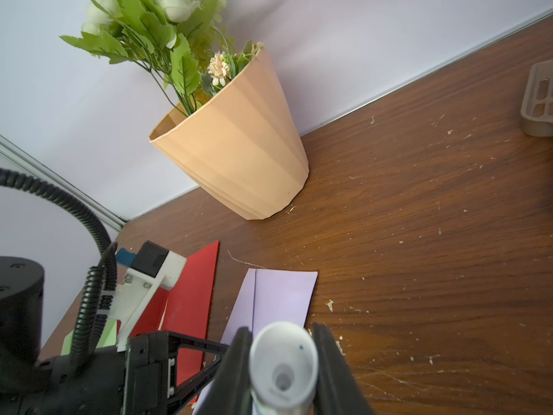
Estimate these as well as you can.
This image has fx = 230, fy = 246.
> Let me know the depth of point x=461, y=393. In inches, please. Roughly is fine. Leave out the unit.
7
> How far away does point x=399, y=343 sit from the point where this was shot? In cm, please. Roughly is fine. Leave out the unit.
21
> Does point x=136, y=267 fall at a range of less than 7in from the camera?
no
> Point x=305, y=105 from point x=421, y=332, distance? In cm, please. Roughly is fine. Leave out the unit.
40
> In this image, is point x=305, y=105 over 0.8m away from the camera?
no
